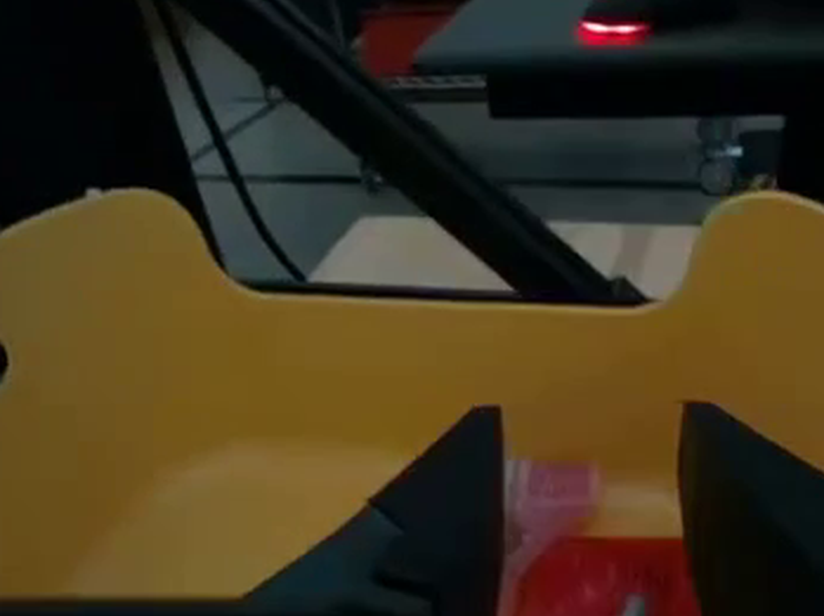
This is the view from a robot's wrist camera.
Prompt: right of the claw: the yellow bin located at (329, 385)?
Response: No.

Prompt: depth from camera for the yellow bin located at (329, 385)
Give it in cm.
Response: The yellow bin located at (329, 385) sits about 29.7cm away.

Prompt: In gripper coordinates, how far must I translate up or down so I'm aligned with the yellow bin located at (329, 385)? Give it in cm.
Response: The up/down move of the end effector in its own frame that lines it up with the yellow bin located at (329, 385) is 7.9cm down.

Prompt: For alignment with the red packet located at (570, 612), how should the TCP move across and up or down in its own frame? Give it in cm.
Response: To line the gripper up with the red packet located at (570, 612) in its own frame, it should move 1.2cm to the right and 11.9cm down.

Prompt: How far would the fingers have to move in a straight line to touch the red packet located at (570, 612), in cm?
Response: 15.2cm away.

